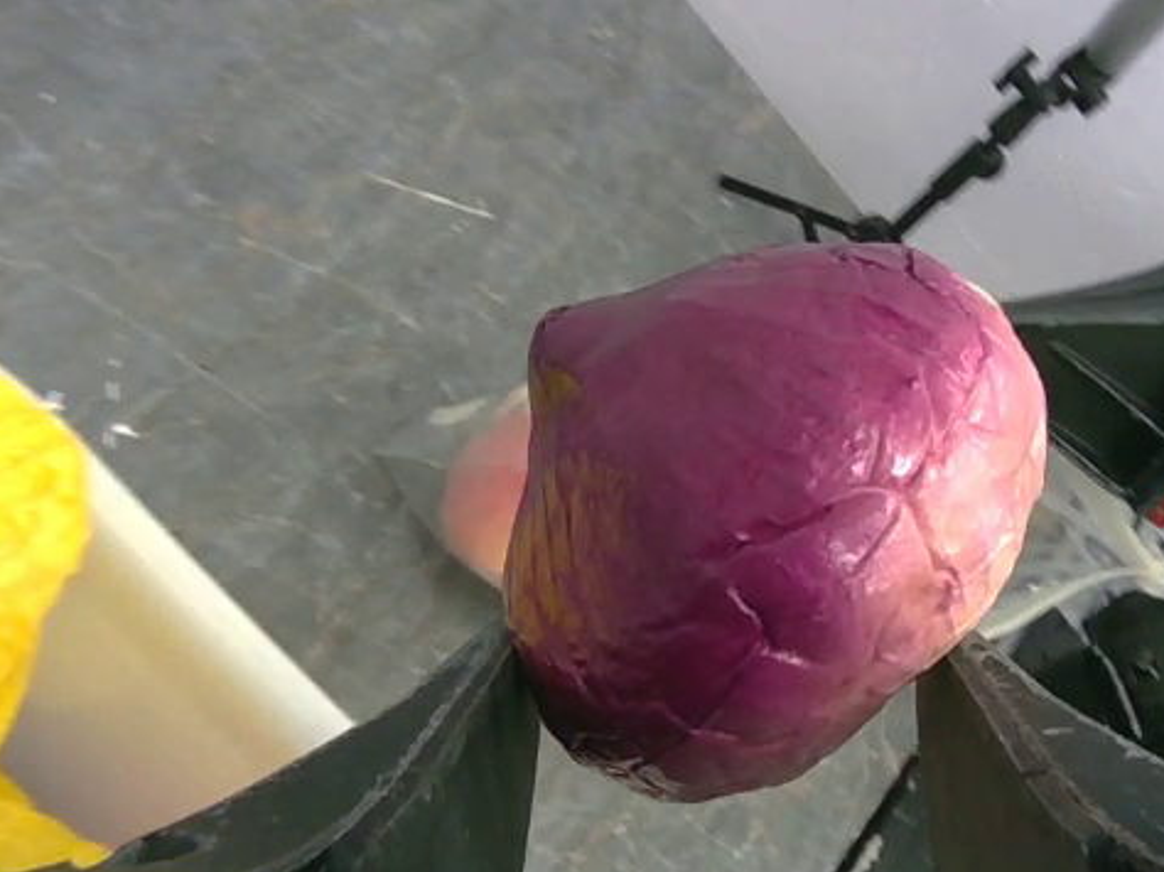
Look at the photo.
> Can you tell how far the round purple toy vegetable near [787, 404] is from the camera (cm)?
Approximately 10.5 centimetres.
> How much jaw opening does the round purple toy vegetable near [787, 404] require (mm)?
About 57 millimetres.
